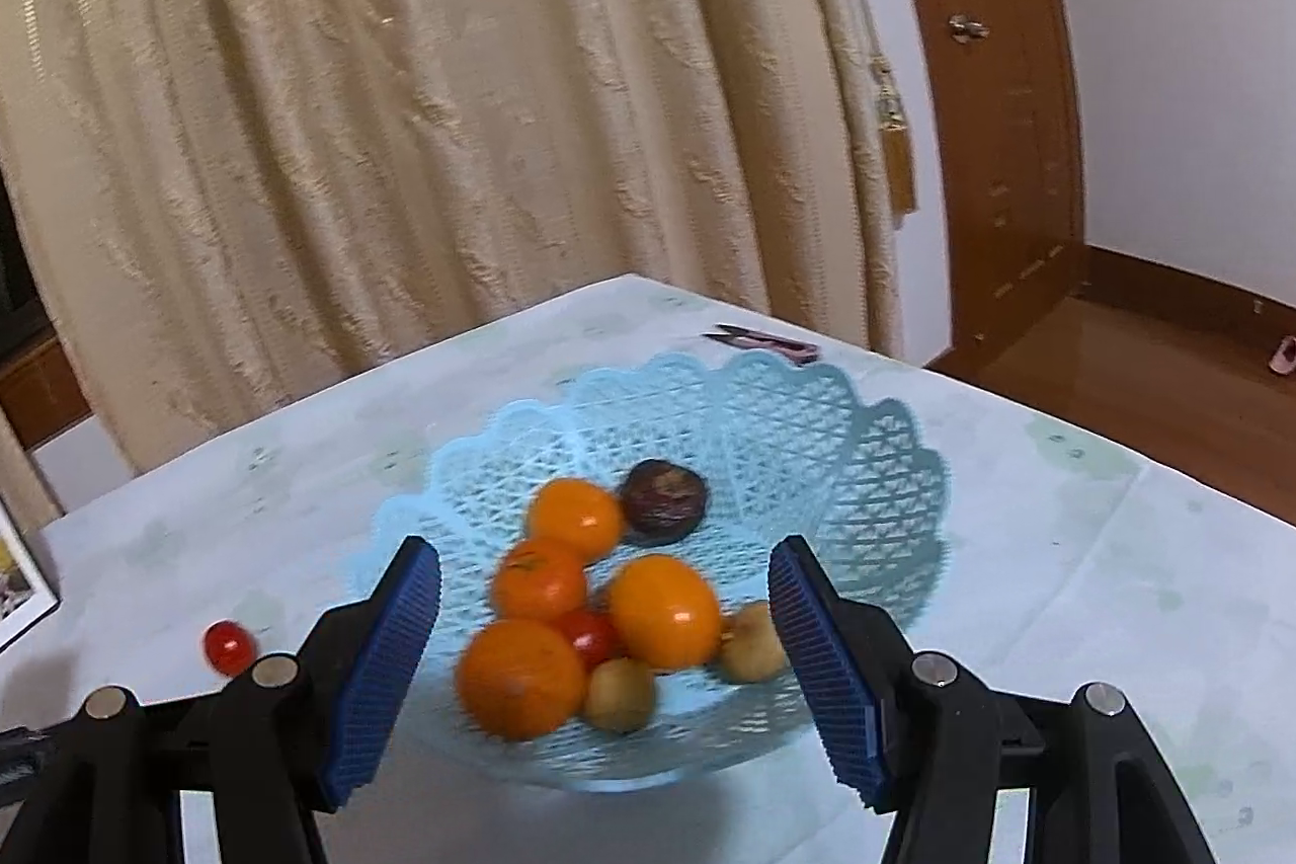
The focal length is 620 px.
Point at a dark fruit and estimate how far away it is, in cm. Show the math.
Position in the image: (664, 496)
Opposite edges: (620, 489), (702, 519)
Size in pixels = sqrt((702 - 620)^2 + (519 - 489)^2) = 87 px
True size ≈ 3.7 cm
Depth = focal length * true size / size in pixels = 620 * 3.7 / 87 = 26.4 cm
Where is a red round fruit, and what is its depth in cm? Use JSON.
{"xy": [231, 652], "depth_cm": 23.8}
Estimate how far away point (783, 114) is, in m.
0.81
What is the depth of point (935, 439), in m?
0.27
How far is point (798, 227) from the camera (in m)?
0.88
